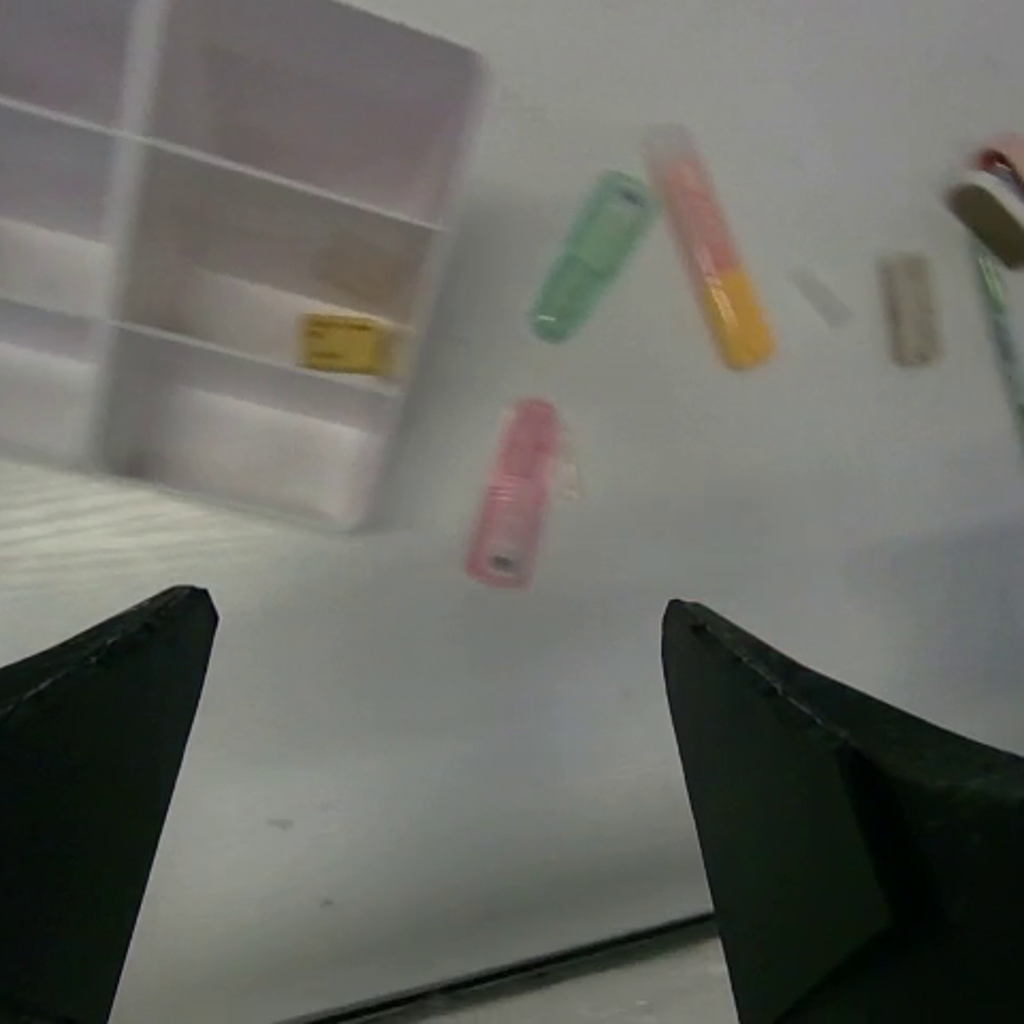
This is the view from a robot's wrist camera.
**Determine the length of the green marker located at (619, 212).**
8.5 cm.

**Determine the length of the orange-yellow marker located at (732, 310).**
12.1 cm.

**I'm curious how wide the orange-yellow marker located at (732, 310) is.**
2.4 cm.

**How far does the camera sit from the green marker located at (619, 212)?**
38.1 cm.

**How far is the orange-yellow marker located at (732, 310) from where the picture was taken?**
38.7 cm.

